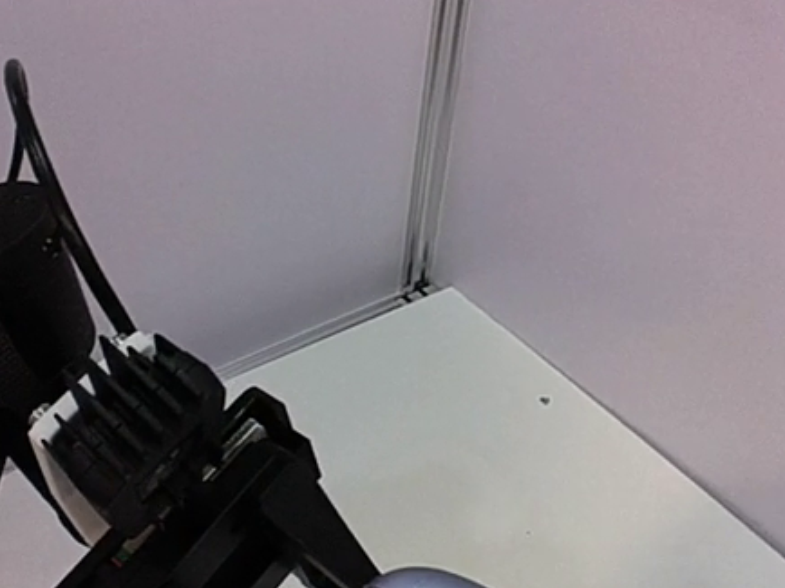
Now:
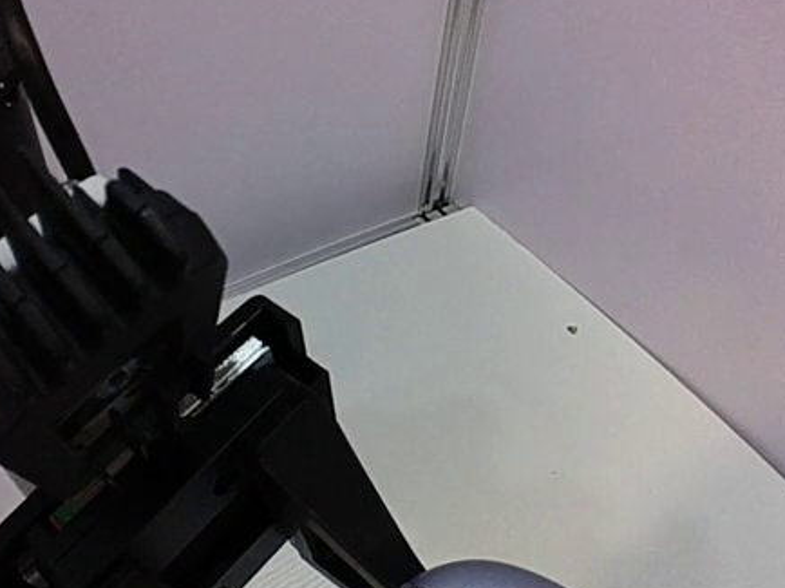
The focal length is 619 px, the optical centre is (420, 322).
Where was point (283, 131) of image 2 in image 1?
[272, 223]
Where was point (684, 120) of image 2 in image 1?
[639, 203]
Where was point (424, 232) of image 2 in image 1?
[405, 313]
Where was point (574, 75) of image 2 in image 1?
[538, 164]
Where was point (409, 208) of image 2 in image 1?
[392, 290]
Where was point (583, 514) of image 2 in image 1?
[556, 570]
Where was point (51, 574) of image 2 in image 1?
out of view
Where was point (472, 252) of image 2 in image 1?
[451, 331]
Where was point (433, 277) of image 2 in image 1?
[414, 356]
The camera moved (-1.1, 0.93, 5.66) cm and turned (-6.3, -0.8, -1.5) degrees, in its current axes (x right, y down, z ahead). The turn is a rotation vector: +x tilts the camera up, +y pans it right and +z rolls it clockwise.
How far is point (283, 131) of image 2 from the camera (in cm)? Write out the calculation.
In image 1: (272, 223)
Lens distortion: too large to triangulate
Depth by eye ≈ 63.9 cm
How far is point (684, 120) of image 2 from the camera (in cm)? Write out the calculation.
In image 1: (639, 203)
Lens distortion: too large to triangulate
Depth by eye ≈ 52.4 cm
